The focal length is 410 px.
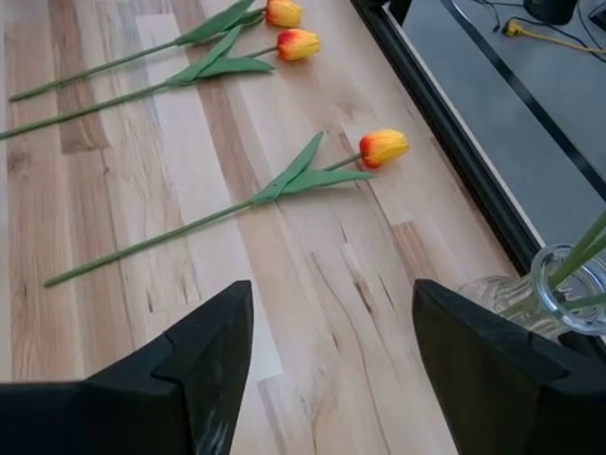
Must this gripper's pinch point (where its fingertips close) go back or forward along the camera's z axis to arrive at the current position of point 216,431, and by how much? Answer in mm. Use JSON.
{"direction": "back", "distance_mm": 36}

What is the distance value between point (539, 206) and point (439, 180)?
1.385m

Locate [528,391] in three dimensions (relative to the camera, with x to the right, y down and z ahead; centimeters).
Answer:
(3.4, 2.5, 6.2)

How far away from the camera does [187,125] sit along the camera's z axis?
392 millimetres

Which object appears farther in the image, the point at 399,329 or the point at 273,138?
the point at 273,138

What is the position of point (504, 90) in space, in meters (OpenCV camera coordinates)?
(0.918, -0.625, 1.875)

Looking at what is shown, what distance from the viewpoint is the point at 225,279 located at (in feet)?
1.056

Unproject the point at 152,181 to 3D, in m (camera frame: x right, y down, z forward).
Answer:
(-0.132, -0.040, 0.356)

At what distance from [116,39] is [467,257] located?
0.421m

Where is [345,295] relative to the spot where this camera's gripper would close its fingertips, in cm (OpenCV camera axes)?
(2.5, 3.5, 22.2)

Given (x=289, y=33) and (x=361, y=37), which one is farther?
(x=361, y=37)

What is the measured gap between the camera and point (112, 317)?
294 millimetres

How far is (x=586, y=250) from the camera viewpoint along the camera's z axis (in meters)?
0.206

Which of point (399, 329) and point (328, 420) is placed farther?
point (399, 329)

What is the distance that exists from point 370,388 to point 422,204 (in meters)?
0.177

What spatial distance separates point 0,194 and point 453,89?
6.073ft

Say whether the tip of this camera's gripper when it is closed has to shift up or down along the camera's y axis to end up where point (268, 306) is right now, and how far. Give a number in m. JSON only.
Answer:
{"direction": "down", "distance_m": 0.042}

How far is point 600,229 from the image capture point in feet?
0.655

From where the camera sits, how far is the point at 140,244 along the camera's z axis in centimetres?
32.5

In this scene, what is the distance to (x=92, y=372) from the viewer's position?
27.5 cm

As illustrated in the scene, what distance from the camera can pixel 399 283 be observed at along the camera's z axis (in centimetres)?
34.4

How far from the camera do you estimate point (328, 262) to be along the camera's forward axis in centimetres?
34.4

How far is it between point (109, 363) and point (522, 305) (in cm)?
26.7

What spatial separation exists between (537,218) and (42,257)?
1625 millimetres

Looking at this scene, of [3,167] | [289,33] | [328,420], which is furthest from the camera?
[289,33]

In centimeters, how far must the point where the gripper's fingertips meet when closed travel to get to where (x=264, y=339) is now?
20.9

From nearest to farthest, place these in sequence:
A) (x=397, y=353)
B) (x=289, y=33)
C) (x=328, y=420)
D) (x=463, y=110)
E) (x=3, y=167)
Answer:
1. (x=328, y=420)
2. (x=397, y=353)
3. (x=3, y=167)
4. (x=289, y=33)
5. (x=463, y=110)
